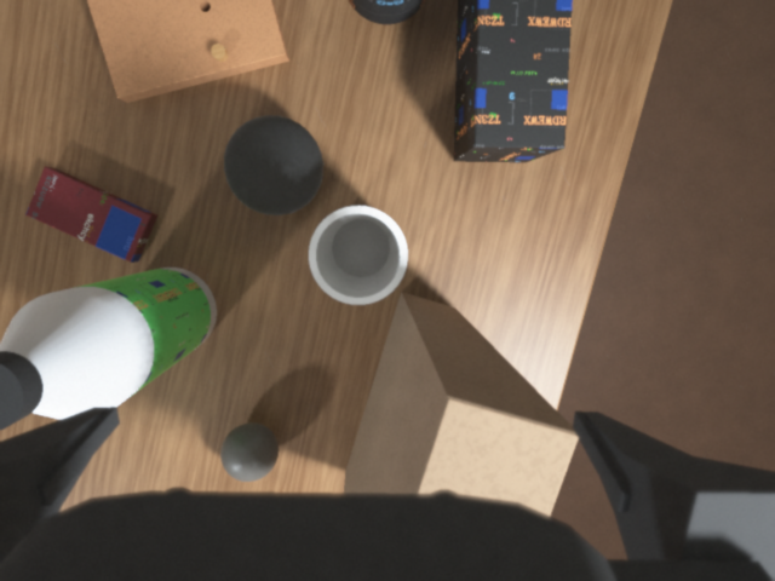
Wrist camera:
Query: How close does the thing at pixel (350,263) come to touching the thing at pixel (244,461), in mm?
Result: Around 125 millimeters.
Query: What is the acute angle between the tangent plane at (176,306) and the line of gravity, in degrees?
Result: Around 0°.
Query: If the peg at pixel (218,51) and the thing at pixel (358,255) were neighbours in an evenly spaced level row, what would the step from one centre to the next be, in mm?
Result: Around 166 millimeters.
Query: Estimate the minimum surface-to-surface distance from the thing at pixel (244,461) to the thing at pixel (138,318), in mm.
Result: Around 66 millimeters.
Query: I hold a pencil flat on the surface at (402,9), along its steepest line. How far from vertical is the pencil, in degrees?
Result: Around 2°.
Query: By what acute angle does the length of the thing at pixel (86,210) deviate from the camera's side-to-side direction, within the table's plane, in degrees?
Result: Around 25°.
